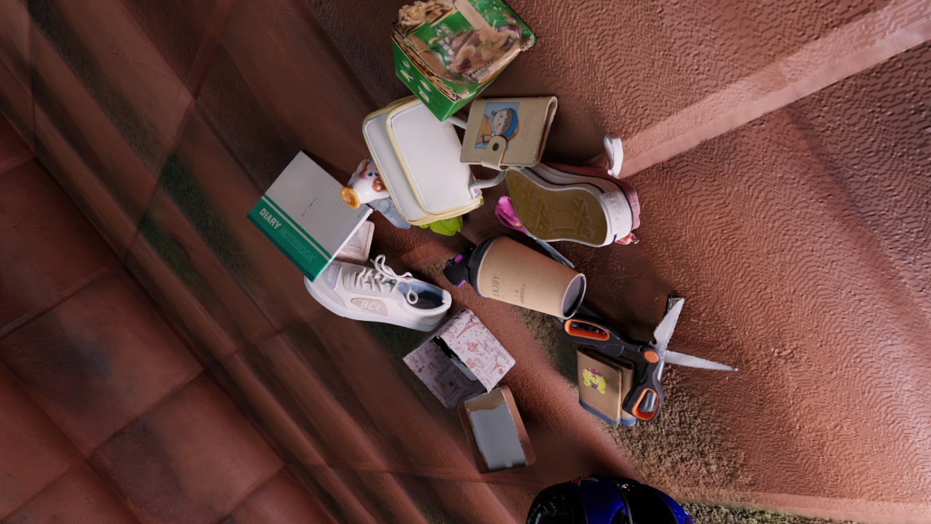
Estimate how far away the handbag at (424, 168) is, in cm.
85.5
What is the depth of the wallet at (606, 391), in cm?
94.1
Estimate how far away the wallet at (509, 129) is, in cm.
75.4
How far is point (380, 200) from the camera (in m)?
1.017
